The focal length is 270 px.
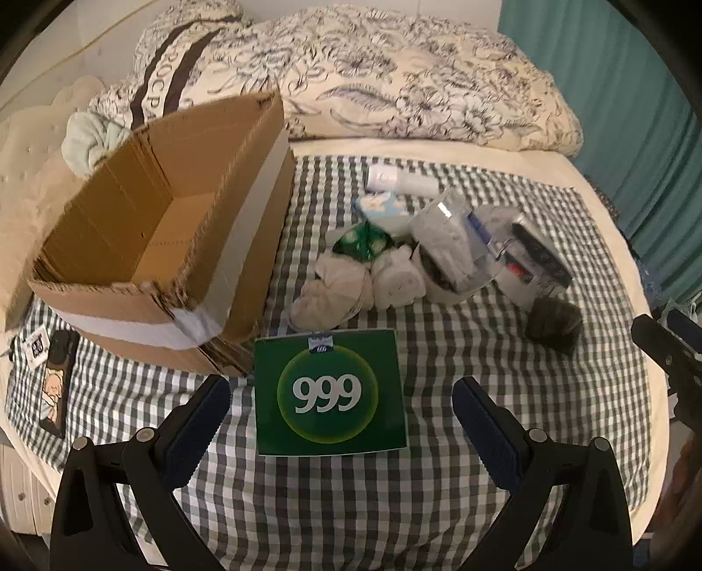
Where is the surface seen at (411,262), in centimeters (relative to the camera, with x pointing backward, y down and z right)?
(-24.8, -3.6, 6.7)

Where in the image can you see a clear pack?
(455,246)

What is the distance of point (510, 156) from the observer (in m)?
0.423

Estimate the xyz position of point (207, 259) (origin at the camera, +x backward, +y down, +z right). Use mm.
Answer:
(-135, -23, -73)

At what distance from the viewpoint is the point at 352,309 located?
248mm

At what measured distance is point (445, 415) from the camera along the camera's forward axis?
8.46 inches

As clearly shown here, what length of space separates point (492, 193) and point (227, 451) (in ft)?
1.541

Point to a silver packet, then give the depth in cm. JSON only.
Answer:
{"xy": [535, 259], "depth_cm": 23.0}

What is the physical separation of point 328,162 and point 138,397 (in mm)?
415

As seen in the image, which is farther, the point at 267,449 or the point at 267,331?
the point at 267,331

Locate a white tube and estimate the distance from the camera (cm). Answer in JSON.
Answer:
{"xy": [401, 178], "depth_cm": 32.6}

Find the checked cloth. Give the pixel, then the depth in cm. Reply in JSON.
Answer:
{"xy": [438, 439], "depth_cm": 20.1}

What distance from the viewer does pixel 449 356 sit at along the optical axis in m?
0.236

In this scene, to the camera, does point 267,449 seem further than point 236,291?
No

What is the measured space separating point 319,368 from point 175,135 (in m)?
0.357

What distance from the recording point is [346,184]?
14.24 inches

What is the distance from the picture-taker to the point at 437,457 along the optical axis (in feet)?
0.628

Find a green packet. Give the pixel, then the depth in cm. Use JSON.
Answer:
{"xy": [362, 241], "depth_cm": 25.5}

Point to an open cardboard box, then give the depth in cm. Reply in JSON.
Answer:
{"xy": [166, 218], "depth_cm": 33.8}

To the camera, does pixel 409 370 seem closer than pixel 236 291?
No

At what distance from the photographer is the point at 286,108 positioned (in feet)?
1.199

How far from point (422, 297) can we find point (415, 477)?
175 mm

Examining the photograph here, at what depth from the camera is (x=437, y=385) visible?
22.7 cm
